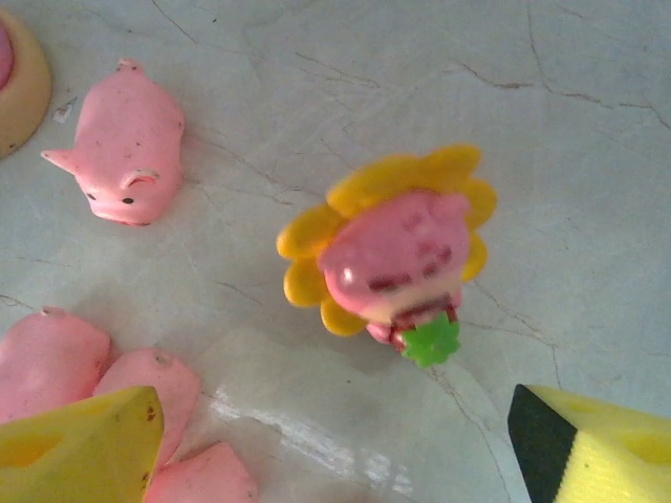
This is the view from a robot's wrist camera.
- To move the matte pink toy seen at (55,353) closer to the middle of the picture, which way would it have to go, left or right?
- right
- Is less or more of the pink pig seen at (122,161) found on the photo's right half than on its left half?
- less
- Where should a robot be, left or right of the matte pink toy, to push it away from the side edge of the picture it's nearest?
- left
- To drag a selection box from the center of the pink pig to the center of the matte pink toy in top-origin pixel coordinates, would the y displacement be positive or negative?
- positive
